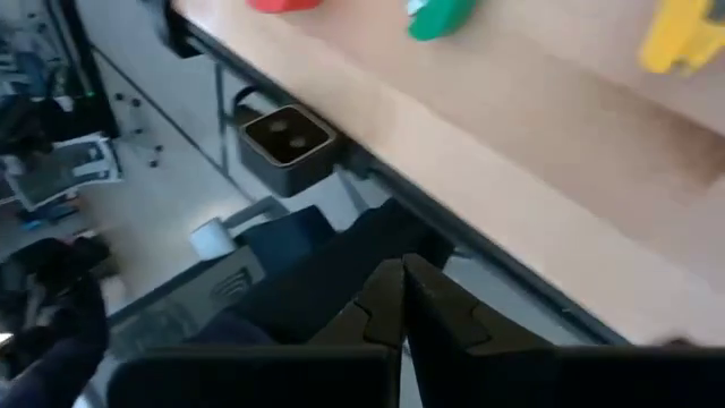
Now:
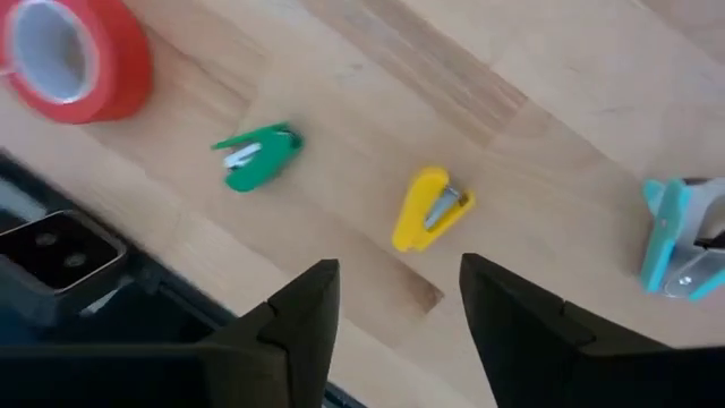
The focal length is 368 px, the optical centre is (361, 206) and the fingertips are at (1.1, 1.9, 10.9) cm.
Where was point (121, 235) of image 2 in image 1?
[332, 123]
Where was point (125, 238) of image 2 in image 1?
[335, 126]
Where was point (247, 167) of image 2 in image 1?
[430, 6]
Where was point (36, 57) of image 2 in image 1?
out of view
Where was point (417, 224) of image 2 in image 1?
[691, 21]
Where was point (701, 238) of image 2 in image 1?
out of view
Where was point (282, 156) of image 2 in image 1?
out of view
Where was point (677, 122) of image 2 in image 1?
out of view
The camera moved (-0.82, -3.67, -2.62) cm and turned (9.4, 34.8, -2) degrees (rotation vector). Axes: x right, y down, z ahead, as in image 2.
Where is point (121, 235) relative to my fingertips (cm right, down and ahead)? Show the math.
Same point in image 1: (332, 123)
Lens distortion: small
Corrected for the turn = (332, 123) rotated by (-9.4, -34.8, 2) degrees = (67, 167)
Shift in y = 167 - 235 = -68 px
Pixels from centre = 167 - 206 = -39 px
Depth = (focal length * move down - pixels from centre * move ahead) / shift = (368 * (-3.67) - (-39) * (-2.62)) / (-68) = (-1350.56 - 102.18) / (-68) = -1452.74 / (-68) = 21.4 cm
Right of the camera = (x - centre x) * depth / focal length = (121 - 361) * 21.4 / 368 = -14.0 cm
Down from the camera = (y - centre y) * depth / focal length = (235 - 206) * 21.4 / 368 = 1.7 cm
Offset = (right, down, depth) - fingertips = (-14.0, 1.7, 21.4) - (1.1, 1.9, 10.9) = (-15.1, -0.2, 10.5) cm
If I closed now, would that point be between the fingertips? no
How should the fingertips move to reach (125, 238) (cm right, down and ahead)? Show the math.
Same point in image 1: (335, 126)
Lens distortion: small
Corrected for the turn = (335, 126) rotated by (-9.4, -34.8, 2) degrees = (72, 171)
Shift in y = 171 - 238 = -67 px
Pixels from centre = 171 - 206 = -35 px
Depth = (focal length * move down - pixels from centre * move ahead) / shift = (368 * (-3.67) - (-35) * (-2.62)) / (-67) = (-1350.56 - 91.7) / (-67) = -1442.26 / (-67) = 21.5 cm
Right of the camera = (x - centre x) * depth / focal length = (125 - 361) * 21.5 / 368 = -13.8 cm
Down from the camera = (y - centre y) * depth / focal length = (238 - 206) * 21.5 / 368 = 1.9 cm
Offset = (right, down, depth) - fingertips = (-13.8, 1.9, 21.5) - (1.1, 1.9, 10.9) = (-14.9, 0.0, 10.6) cm
If I closed now, would that point be between the fingertips? no
